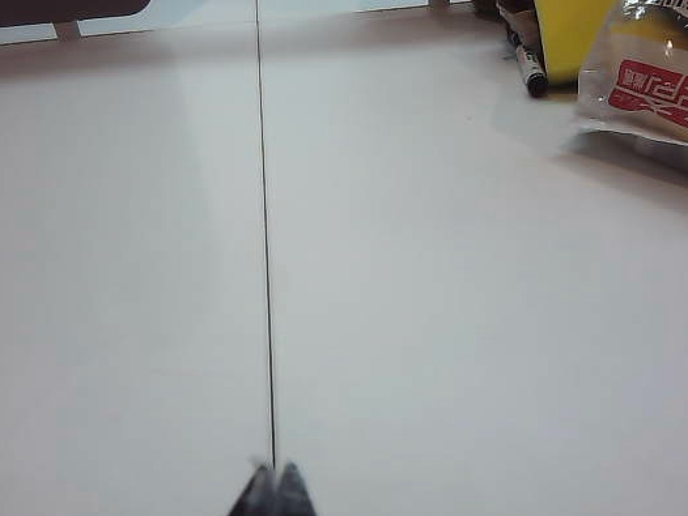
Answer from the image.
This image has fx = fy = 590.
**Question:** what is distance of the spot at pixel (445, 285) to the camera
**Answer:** 12 inches

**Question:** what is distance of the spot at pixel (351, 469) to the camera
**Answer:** 9 inches

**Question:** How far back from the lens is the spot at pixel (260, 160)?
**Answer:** 16 inches

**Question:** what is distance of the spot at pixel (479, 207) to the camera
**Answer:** 14 inches

